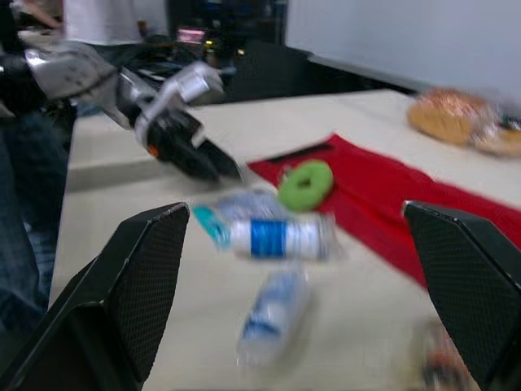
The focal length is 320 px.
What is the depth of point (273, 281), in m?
0.246
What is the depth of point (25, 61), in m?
0.310
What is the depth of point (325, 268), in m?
0.296
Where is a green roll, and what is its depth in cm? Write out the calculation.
Position in the image: (308, 183)
Opposite edges: (288, 208), (326, 162)
Size in pixels = √((326 - 288)² + (208 - 162)²) = 60 px
Real size ≈ 7.4 cm
Depth = focal length × real size / size in pixels = 320 × 7.4 / 60 = 39.5 cm
